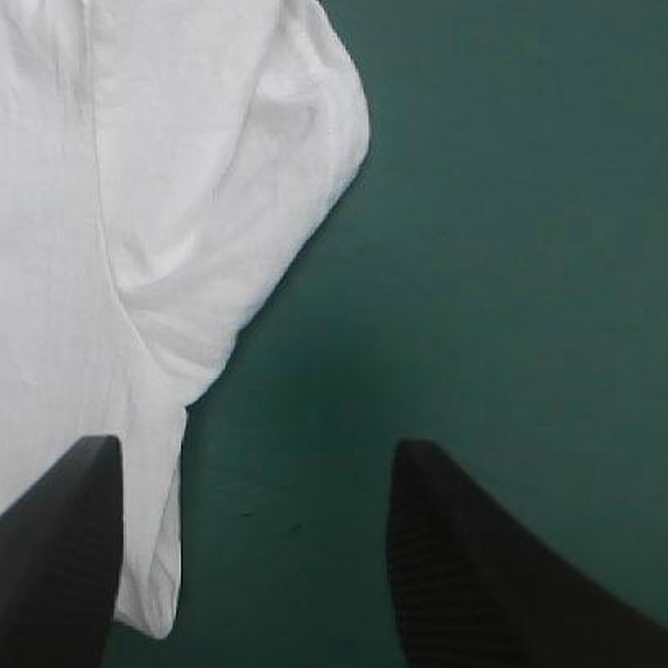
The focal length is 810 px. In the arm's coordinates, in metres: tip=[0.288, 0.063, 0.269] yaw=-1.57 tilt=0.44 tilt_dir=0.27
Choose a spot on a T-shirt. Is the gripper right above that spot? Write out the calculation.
T-shirt: pixel (30, 157)
Spot straight below the gripper: (308, 400)
Error right in the picture ≈ -0.108 m
Error up in the picture ≈ 0.091 m
Picture right, in the arm's axes = (cos(yaw), sin(yaw)) = (cos(-1.57), sin(-1.57)) = (0.001, -1.000)
Picture up, in the arm's axes = (-sin(yaw), cos(yaw)) = (1.000, 0.001)
Move = error right × picture right + error up × picture up = -0.108 × (0.001, -1.000) + 0.091 × (1.000, 0.001) = (0.091, 0.108) m
New position = tip + move = (0.288, 0.063) + (0.091, 0.108) = (0.379, 0.171) m
Length of the move = √(0.091² + 0.108²) = 0.141 m
Lined up (within 0.02 m)? 0.141 ≥ 0.02, so no
